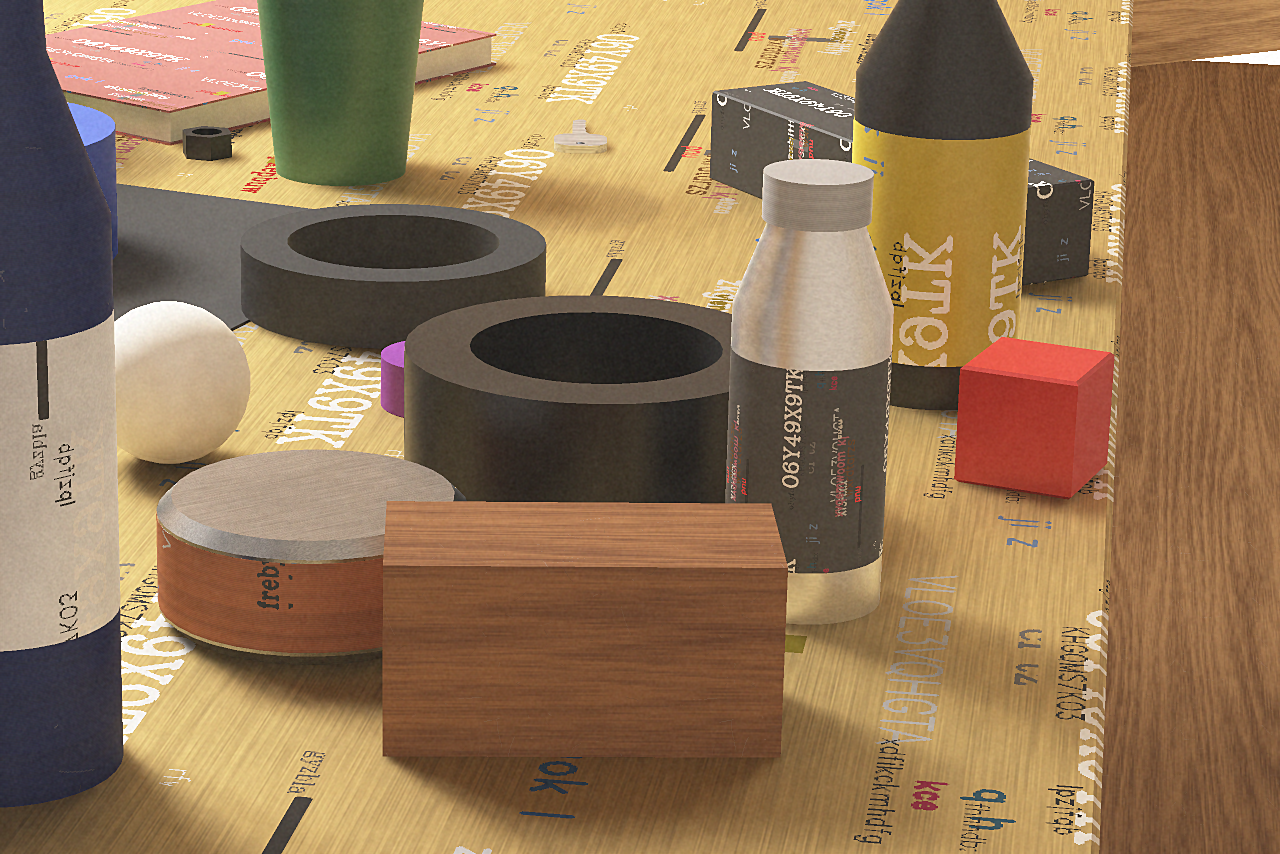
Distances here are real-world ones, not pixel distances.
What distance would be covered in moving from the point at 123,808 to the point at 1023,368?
355mm

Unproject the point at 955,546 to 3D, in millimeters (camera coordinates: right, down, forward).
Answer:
(93, 35, 1028)

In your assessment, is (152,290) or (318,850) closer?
(318,850)

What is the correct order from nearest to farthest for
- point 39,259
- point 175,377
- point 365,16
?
point 39,259
point 175,377
point 365,16

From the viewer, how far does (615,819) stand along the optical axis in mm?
836

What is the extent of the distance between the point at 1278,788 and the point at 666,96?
138.6 centimetres

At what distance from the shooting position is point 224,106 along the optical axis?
1.516m

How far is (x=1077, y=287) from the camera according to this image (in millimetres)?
1307

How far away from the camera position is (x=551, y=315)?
108.1 centimetres

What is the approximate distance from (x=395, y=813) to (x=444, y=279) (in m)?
0.392

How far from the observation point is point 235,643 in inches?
36.36

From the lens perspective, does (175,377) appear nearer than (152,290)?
Yes

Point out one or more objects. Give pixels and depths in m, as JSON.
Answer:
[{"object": "bottle", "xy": [815, 386], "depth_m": 0.943}, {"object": "key", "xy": [580, 140], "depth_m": 1.503}]

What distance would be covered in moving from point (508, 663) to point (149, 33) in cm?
83.9

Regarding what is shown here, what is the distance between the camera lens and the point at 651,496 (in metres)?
1.004

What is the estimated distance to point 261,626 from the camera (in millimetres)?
919

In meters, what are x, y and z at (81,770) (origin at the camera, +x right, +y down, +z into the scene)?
(-0.135, 0.083, 0.842)

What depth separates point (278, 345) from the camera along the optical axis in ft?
3.967
